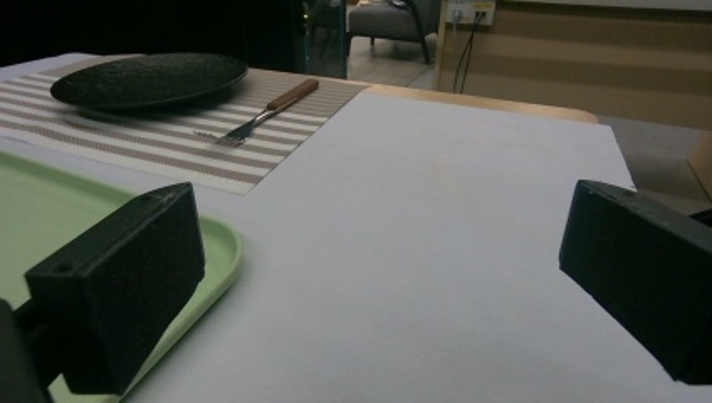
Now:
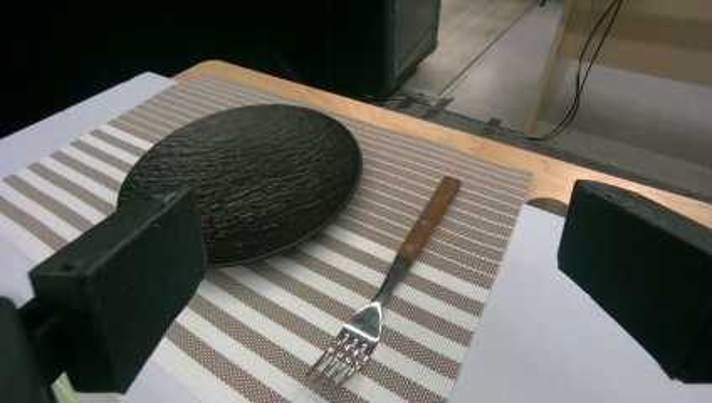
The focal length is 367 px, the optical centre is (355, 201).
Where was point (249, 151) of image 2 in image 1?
[161, 75]
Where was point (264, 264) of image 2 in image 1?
[167, 118]
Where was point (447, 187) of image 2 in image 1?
[307, 82]
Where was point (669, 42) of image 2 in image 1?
[512, 74]
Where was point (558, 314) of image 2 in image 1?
[369, 124]
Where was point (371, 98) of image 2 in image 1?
hidden
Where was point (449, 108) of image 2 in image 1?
hidden
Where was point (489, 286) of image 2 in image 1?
[328, 117]
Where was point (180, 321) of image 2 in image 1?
[99, 141]
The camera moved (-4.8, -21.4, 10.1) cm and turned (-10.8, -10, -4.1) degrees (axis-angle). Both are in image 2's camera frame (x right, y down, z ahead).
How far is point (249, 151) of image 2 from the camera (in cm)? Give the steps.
Match in image 1: (161, 75)
Lens distortion: small
Corrected for the turn = (161, 75) rotated by (10.8, 10, 4.1) degrees = (236, -8)
Shift in y = -8 − 151 = -159 px
Pixels from centre = -8 − 201 = -209 px
Depth = (focal length × move down − pixels from centre × move ahead) ÷ shift = (367 × (-21.4) − (-209) × 10.1) ÷ (-159) = (-7853.8 − (-2110.9)) ÷ (-159) = -5742.9 ÷ (-159) = 36.1 cm
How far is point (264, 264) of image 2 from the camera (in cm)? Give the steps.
Match in image 1: (167, 118)
Lens distortion: small
Corrected for the turn = (167, 118) rotated by (10.8, 10, 4.1) degrees = (242, 39)
Shift in y = 39 − 264 = -225 px
Pixels from centre = 39 − 201 = -162 px
Depth = (focal length × move down − pixels from centre × move ahead) ÷ shift = (367 × (-21.4) − (-162) × 10.1) ÷ (-225) = (-7853.8 − (-1636.2)) ÷ (-225) = -6217.6 ÷ (-225) = 27.6 cm
